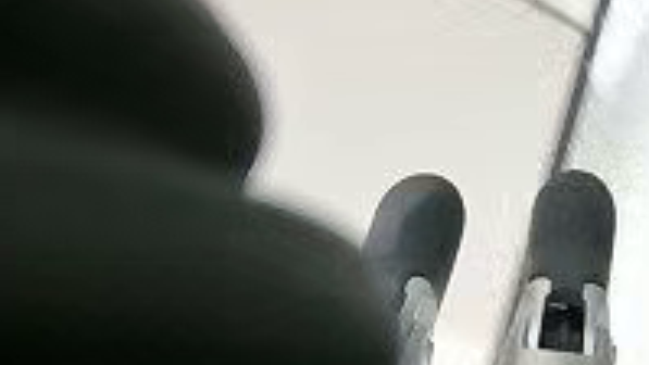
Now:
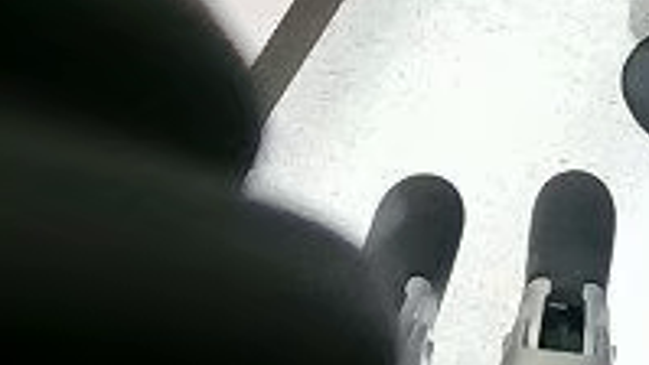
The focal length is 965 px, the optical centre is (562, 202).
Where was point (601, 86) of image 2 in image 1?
out of view
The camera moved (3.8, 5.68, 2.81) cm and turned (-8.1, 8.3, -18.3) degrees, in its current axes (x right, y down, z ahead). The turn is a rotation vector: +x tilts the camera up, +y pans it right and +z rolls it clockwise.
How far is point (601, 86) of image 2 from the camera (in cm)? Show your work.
Match in image 1: out of view, so can't triangulate
Estimated depth ≈ 53.6 cm
